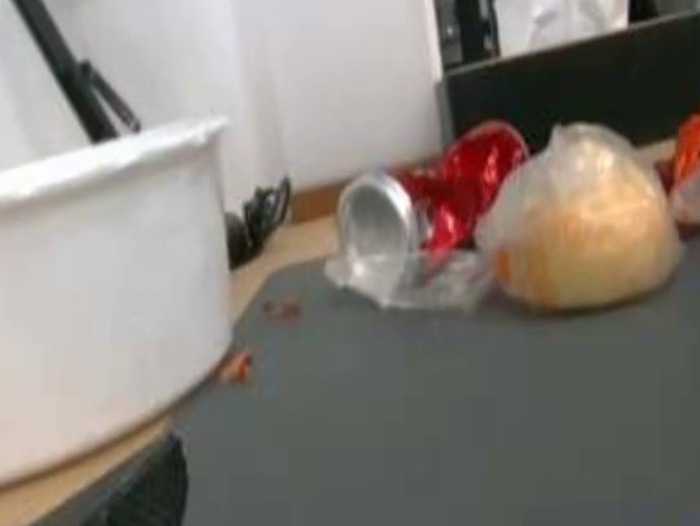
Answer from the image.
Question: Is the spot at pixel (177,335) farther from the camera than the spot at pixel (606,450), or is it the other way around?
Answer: the spot at pixel (177,335)

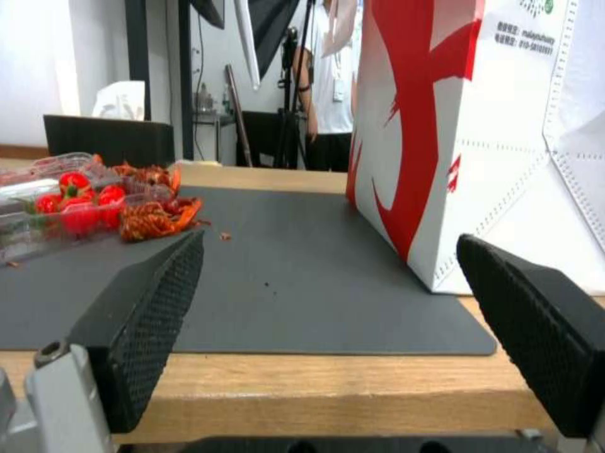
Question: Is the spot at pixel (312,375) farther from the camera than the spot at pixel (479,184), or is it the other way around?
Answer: the spot at pixel (479,184)

